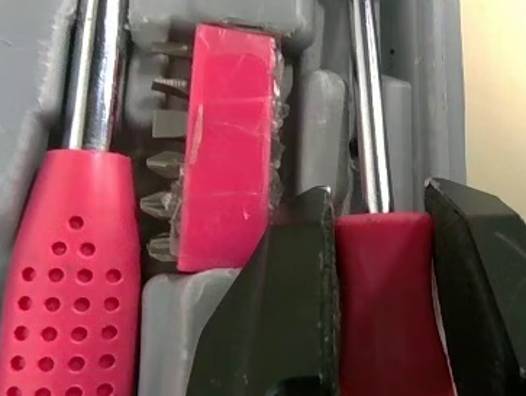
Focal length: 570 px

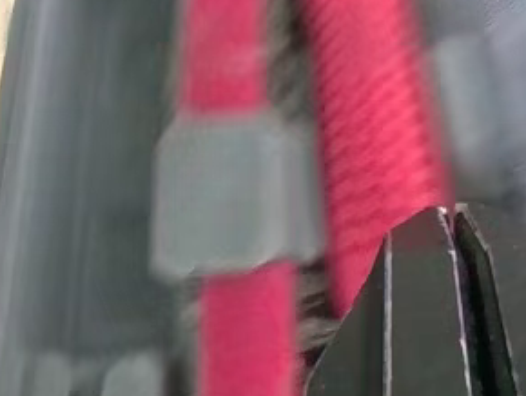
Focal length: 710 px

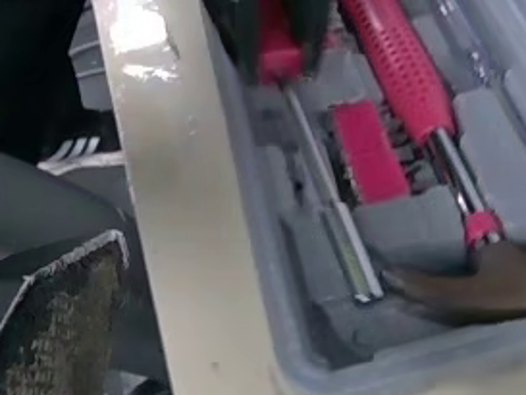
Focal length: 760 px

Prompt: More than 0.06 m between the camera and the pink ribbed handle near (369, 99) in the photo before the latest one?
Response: Yes.

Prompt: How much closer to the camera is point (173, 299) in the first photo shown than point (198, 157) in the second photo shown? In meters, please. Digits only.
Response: 0.027

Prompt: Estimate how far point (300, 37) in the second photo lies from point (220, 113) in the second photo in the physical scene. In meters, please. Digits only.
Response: 0.022

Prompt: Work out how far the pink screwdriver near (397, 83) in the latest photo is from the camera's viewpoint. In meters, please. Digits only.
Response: 0.278

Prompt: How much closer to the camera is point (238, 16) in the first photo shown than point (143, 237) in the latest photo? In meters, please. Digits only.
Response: 0.157

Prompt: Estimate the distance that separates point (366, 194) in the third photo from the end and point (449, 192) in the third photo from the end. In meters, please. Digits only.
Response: 0.020

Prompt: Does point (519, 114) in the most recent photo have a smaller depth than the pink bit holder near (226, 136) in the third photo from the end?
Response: No.

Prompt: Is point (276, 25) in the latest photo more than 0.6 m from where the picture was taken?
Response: No.

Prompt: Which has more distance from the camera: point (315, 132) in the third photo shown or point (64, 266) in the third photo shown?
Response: point (315, 132) in the third photo shown

